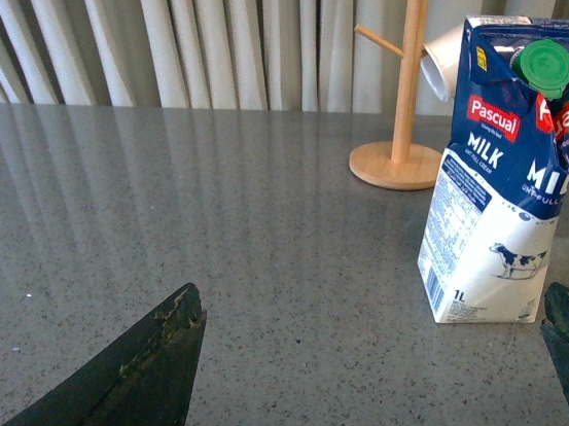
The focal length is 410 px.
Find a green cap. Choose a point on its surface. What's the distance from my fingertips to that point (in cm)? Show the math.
Where the fingertips would meet: at (365, 289), depth ≈ 10.2 cm
Green cap: at (545, 63), depth ≈ 21.8 cm
Forward = object depth - fingertip depth = 21.8 - 10.2 = 11.6 cm
Right of the fingertips ≈ 10.7 cm
Down from the fingertips ≈ -9.6 cm
Distance = √(forward² + right² + down²) = √(11.6² + 10.7² + (-9.6)²) = 18.5 cm
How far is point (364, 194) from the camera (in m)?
0.47
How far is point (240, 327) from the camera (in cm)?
28.9
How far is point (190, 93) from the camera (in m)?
0.72
